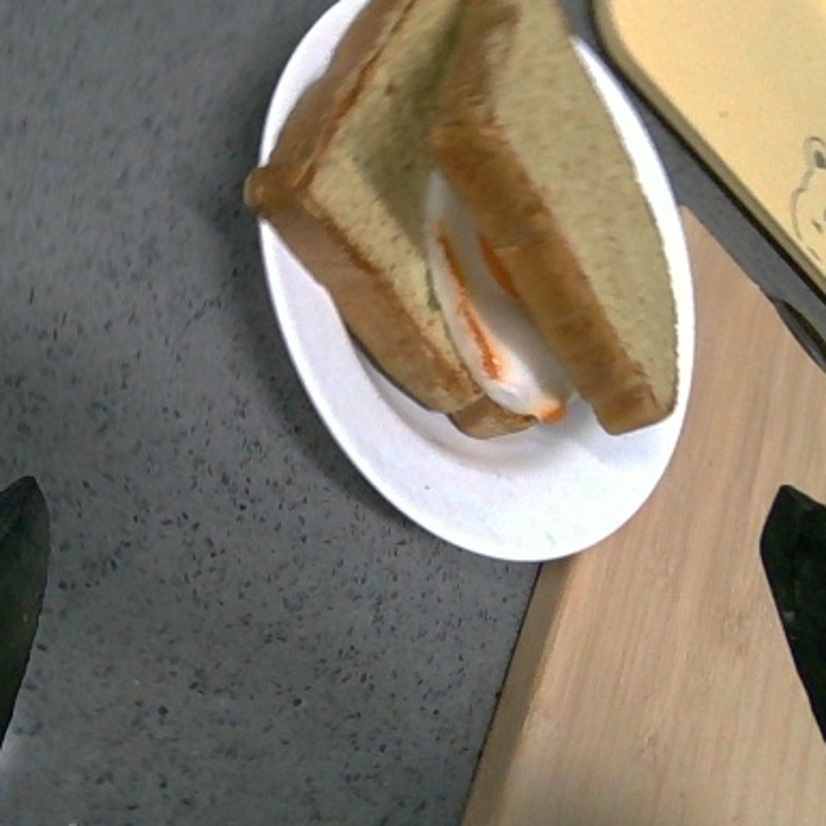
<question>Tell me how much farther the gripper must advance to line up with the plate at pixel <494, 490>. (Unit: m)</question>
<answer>0.137 meters</answer>
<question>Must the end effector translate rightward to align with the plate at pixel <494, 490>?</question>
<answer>yes</answer>
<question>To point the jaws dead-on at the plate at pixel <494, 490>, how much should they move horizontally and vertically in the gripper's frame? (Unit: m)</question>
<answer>0.045 meters right; 0.105 meters down</answer>
